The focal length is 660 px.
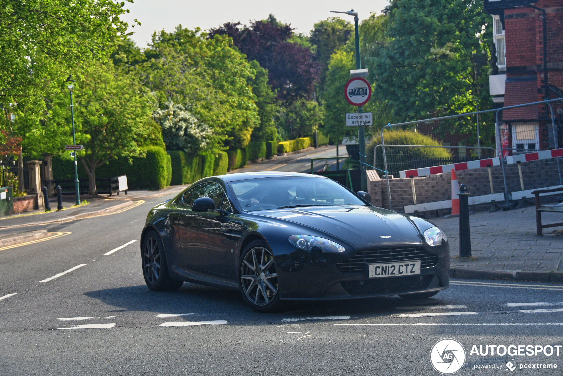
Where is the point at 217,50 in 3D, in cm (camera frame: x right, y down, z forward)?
(-577, -1237, 5988)

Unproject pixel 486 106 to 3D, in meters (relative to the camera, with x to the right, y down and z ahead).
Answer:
(10.77, -4.26, 34.84)

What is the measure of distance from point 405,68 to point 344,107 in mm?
23283

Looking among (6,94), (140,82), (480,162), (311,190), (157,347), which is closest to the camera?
(157,347)

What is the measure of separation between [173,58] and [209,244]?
49178mm

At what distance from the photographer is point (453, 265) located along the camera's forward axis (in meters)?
9.10

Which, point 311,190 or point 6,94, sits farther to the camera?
point 6,94

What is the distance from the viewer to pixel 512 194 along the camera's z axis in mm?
15570

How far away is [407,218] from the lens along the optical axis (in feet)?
22.7

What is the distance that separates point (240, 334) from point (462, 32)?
32.0 metres

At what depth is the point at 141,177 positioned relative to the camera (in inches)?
1703

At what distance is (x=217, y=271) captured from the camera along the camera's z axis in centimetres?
724

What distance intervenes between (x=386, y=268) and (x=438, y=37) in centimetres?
3049

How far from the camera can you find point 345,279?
6.02m

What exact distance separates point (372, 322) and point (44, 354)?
8.95ft

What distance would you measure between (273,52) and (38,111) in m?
53.8

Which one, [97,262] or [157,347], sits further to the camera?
[97,262]

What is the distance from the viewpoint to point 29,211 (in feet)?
96.4

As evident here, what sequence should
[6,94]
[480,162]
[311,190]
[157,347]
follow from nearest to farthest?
[157,347] < [311,190] < [480,162] < [6,94]

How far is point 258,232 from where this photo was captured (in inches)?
254

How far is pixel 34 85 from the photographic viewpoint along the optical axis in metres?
21.9

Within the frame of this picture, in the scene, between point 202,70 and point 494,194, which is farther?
point 202,70

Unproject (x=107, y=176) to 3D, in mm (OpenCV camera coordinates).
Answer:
(-11121, -723, 42406)
